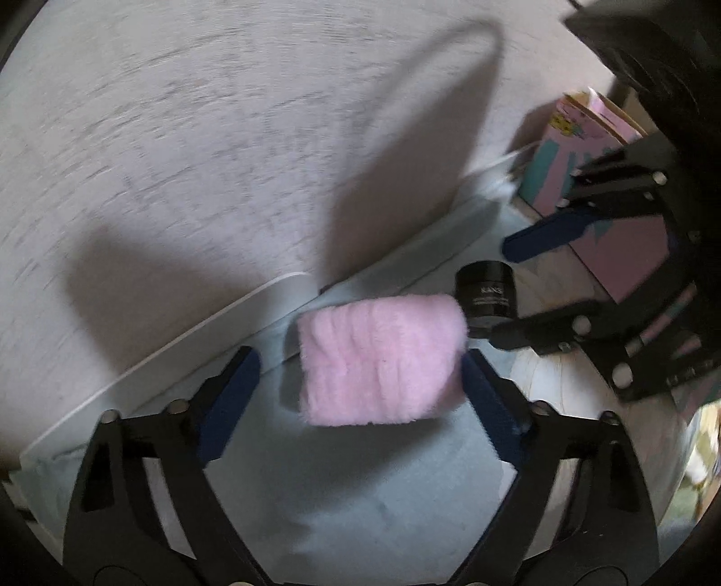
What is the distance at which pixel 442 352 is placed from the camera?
105 millimetres

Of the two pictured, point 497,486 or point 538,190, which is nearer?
point 497,486

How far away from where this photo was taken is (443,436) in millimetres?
127

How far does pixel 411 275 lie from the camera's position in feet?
0.556

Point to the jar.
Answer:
(485, 298)

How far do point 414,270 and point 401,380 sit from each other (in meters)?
0.086

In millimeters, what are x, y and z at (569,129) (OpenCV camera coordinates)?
(163, -120, 144)

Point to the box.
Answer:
(586, 135)

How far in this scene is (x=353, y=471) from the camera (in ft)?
0.385

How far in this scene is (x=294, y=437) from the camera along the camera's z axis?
0.125 m

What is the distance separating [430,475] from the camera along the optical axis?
116 millimetres

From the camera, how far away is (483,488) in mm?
111

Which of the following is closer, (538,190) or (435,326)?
(435,326)

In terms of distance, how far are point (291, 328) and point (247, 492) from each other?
0.097 m

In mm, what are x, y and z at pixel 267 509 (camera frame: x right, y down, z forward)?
(-48, 116, 102)

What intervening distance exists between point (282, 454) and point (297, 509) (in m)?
0.032

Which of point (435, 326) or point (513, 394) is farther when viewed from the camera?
point (435, 326)

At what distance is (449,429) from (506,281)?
85 mm

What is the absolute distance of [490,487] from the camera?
0.111 metres
